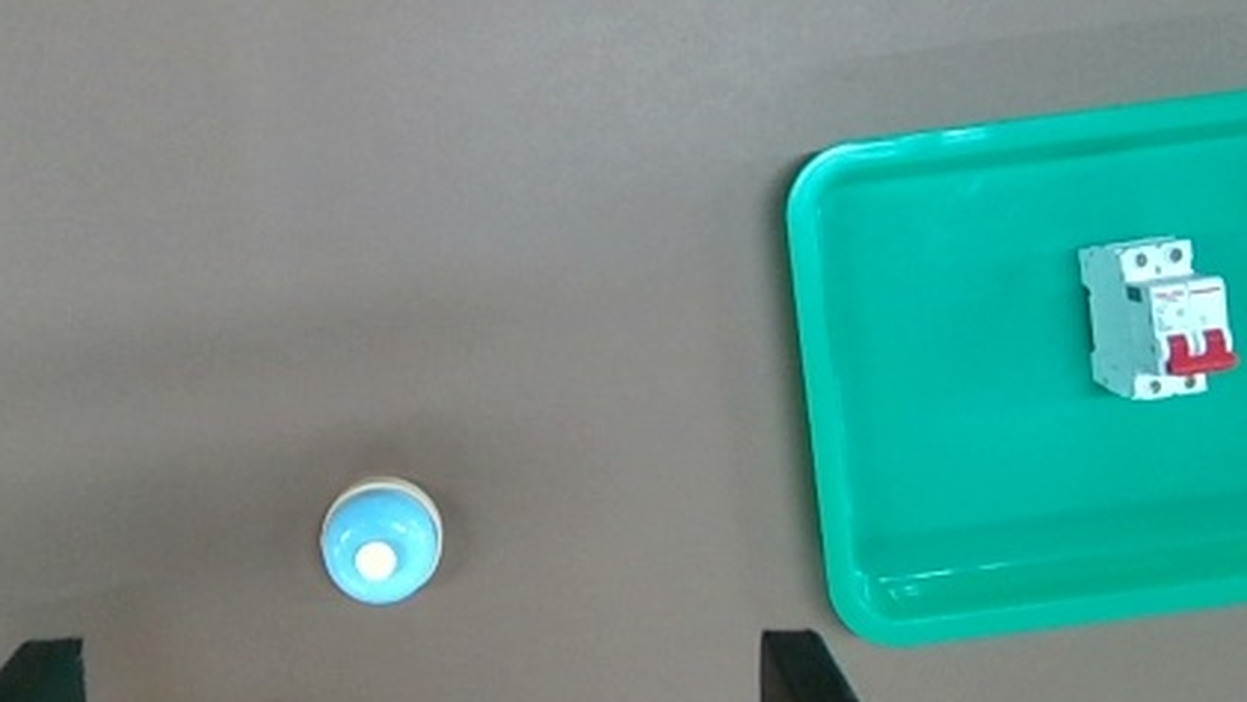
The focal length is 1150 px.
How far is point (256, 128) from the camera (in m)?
0.605
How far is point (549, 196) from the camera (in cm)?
60.7
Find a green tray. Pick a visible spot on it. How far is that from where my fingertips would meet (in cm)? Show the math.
Where the fingertips would meet: pixel (422, 656), depth ≈ 16.4 cm
Green tray: pixel (1002, 499), depth ≈ 61.6 cm
Forward = object depth − fingertip depth = 61.6 − 16.4 = 45.2 cm
Right of the fingertips ≈ 28.3 cm
Down from the fingertips ≈ 8.1 cm
Straight-line distance = √(forward² + right² + down²) = √(45.2² + 28.3² + 8.1²) = 53.9 cm
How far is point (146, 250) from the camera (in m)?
0.609
